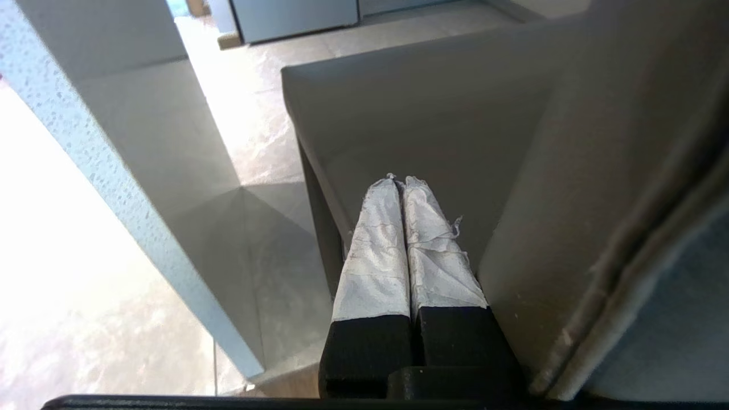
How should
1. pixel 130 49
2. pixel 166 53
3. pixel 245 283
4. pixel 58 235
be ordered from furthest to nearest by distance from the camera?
pixel 58 235
pixel 245 283
pixel 166 53
pixel 130 49

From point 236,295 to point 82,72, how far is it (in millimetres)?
482

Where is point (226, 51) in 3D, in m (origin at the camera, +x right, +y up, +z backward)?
(-0.767, 0.887, -2.043)

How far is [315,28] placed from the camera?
6.647 ft

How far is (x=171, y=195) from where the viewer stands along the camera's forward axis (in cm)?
51.0

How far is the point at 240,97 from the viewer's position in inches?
65.58

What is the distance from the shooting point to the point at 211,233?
66.9 centimetres

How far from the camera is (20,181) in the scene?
1.30 m

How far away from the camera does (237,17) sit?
1.84m

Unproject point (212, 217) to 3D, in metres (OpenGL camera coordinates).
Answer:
(-0.297, -0.012, -0.720)

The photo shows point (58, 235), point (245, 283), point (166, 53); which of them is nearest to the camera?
point (166, 53)

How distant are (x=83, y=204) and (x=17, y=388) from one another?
604 millimetres

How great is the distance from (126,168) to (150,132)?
138 mm

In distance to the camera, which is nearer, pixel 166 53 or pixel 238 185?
pixel 166 53

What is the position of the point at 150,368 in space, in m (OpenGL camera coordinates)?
(-0.458, -0.335, -0.788)

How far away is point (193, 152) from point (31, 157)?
1163mm

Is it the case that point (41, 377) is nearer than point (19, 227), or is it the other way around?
point (41, 377)

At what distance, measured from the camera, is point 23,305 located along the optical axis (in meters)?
0.92

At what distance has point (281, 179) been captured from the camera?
123.3cm

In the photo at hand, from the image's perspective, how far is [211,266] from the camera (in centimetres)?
59.6

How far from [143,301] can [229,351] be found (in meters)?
0.39

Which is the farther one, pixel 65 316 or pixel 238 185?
pixel 238 185

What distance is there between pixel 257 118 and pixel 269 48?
2.470 feet
